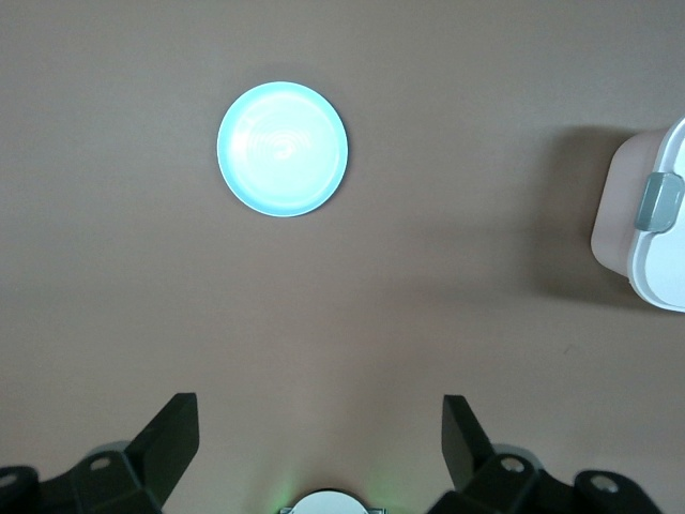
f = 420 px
(1) What's the range from the camera to the surface at 557,55 in centimeters?
Solution: 56.9
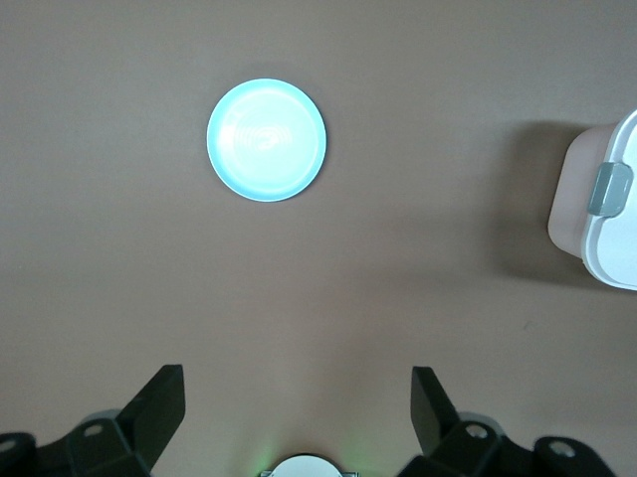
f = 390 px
(2) What's the range from the camera to the surface at 44,36 in centimeters?
Solution: 58.7
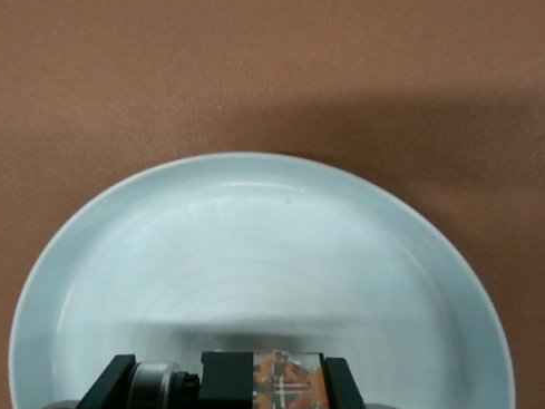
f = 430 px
(3) What's the range from the camera to the surface at 302,25 in centimeters?
Solution: 15.1
